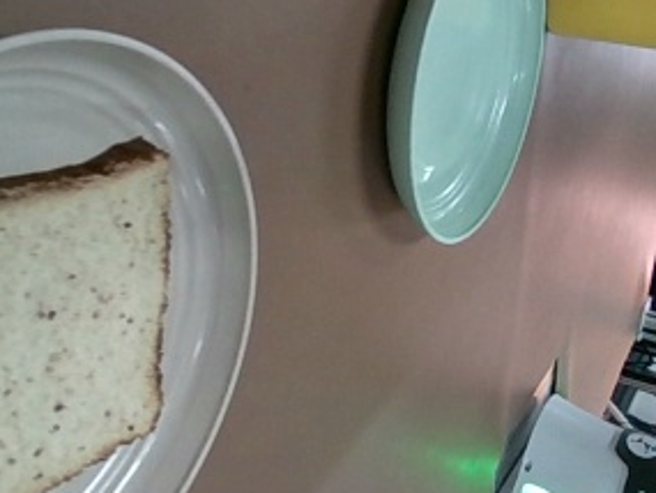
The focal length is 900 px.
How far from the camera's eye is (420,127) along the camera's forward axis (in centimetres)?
51.7

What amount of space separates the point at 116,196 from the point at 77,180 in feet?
0.053

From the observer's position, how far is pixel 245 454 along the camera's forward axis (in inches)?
17.14

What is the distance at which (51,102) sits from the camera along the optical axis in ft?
0.876

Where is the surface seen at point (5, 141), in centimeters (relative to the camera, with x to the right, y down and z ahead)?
(-9.2, -3.0, 25.7)

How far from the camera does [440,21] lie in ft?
1.645

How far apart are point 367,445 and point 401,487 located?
95 mm

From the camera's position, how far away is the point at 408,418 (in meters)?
0.623

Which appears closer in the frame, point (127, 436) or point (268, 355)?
point (127, 436)

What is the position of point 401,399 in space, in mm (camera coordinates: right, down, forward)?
(50, 104, 605)

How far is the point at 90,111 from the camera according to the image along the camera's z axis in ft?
0.923

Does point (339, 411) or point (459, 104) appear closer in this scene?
point (339, 411)

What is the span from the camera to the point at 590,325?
1151 millimetres

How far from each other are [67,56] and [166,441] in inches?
6.10

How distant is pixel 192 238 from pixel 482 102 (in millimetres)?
312

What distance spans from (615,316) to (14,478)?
116.8 cm

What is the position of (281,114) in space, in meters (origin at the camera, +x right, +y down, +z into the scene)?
(-0.020, -0.058, 0.392)

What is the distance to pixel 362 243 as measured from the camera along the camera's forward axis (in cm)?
49.4

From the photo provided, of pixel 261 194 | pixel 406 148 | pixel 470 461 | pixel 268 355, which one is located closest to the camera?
pixel 261 194

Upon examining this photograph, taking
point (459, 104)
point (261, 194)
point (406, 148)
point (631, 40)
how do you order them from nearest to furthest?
point (261, 194), point (406, 148), point (459, 104), point (631, 40)

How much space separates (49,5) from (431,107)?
294 millimetres

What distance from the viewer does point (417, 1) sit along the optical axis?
0.452 meters
